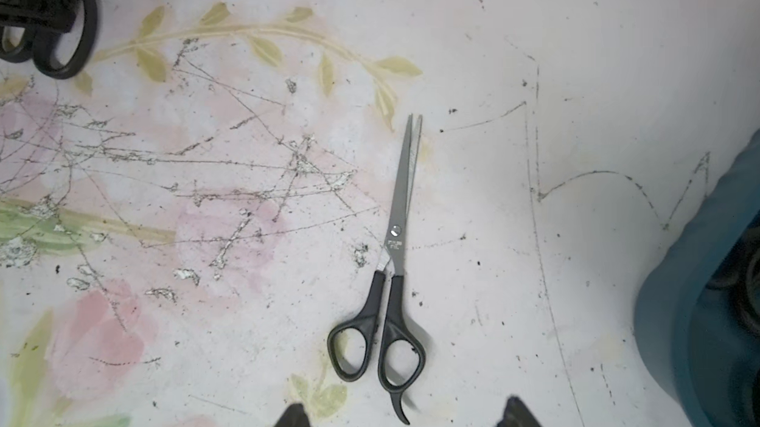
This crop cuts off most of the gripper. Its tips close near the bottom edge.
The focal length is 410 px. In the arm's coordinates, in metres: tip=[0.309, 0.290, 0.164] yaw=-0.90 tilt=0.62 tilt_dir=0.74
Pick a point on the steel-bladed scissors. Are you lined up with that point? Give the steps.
Steel-bladed scissors: pixel (395, 277)
Going straight down, the gripper lands at: (414, 324)
Offset right in the image: about -0.012 m
Offset up in the image: about 0.026 m
Image right, in the arm's axes = (cos(yaw), sin(yaw)) = (cos(-0.90), sin(-0.90)) = (0.622, -0.783)
Image up, in the arm's axes = (-sin(yaw), cos(yaw)) = (0.783, 0.622)
Move = offset right * image right + offset up * image up = -0.012 * (0.622, -0.783) + 0.026 * (0.783, 0.622) = (0.013, 0.026) m
Goal = tip + move = (0.309, 0.290) + (0.013, 0.026) = (0.322, 0.316) m
Length of the move = sqrt(0.013^2 + 0.026^2) = 0.029 m
Lined up (within 0.02 m)? 0.029 >= 0.02, so no
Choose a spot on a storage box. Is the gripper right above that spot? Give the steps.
Storage box: pixel (739, 212)
Going straight down, the gripper lands at: (414, 324)
Offset right in the image: about 0.140 m
Offset up in the image: about 0.055 m
Image right, in the arm's axes = (cos(yaw), sin(yaw)) = (cos(-0.90), sin(-0.90)) = (0.622, -0.783)
Image up, in the arm's axes = (-sin(yaw), cos(yaw)) = (0.783, 0.622)
Move = offset right * image right + offset up * image up = 0.140 * (0.622, -0.783) + 0.055 * (0.783, 0.622) = (0.130, -0.075) m
Goal = tip + move = (0.309, 0.290) + (0.130, -0.075) = (0.439, 0.215) m
Length of the move = sqrt(0.130^2 + (-0.075)^2) = 0.150 m
Lined up (within 0.02 m)? 0.150 >= 0.02, so no
